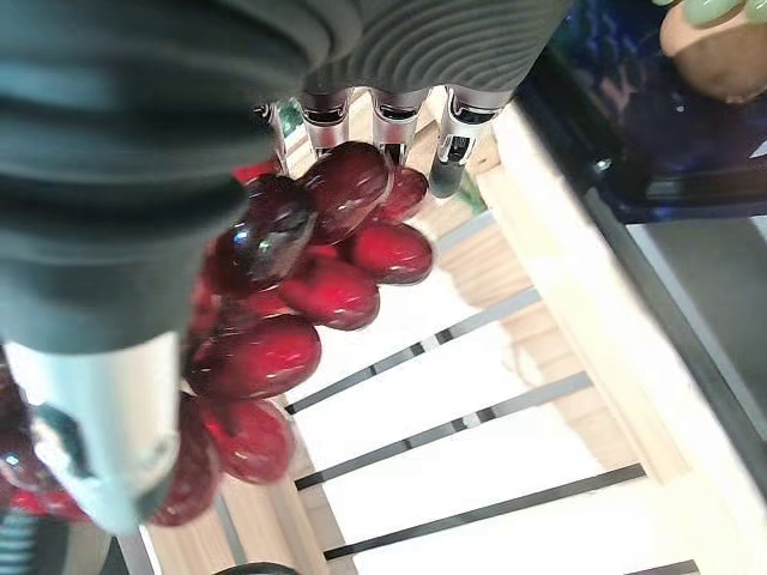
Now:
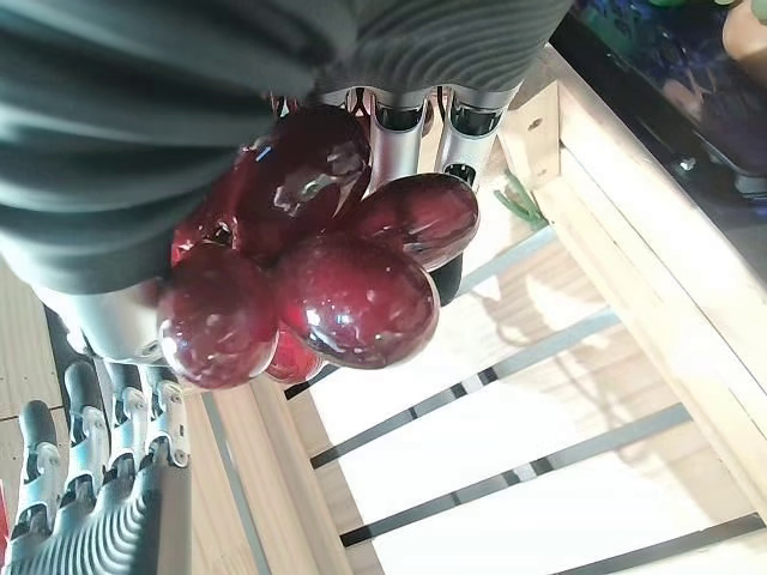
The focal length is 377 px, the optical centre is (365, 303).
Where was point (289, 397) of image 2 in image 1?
hidden
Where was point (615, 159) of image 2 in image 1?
[537, 160]
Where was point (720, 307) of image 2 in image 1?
[610, 295]
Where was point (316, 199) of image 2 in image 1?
moved
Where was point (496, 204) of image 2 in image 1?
hidden
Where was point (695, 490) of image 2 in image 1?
[592, 442]
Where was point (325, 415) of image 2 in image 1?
hidden
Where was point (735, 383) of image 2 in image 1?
[621, 358]
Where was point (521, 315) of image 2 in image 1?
[461, 290]
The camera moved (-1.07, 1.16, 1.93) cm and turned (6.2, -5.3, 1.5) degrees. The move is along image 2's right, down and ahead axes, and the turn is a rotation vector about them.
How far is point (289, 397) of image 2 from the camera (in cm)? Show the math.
Same point in image 1: hidden, so can't triangulate
Estimated depth ~ 43.5 cm
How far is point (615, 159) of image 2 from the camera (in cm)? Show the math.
Same point in image 1: (537, 160)
Lens distortion: small
Without the rotation = (537, 160) rotated by (-6.2, 5.3, -1.5) degrees = (571, 195)
Disparity in x = 571 - 615 = -44 px
Pixels from centre = 571 - 365 = 206 px
Depth = (focal length * move right - pixels from centre * move ahead) / disparity = (377 * (-1.07) - 206 * 1.93) / (-44) = (-403.39 - 397.58) / (-44) = -800.97 / (-44) = 18.2 cm
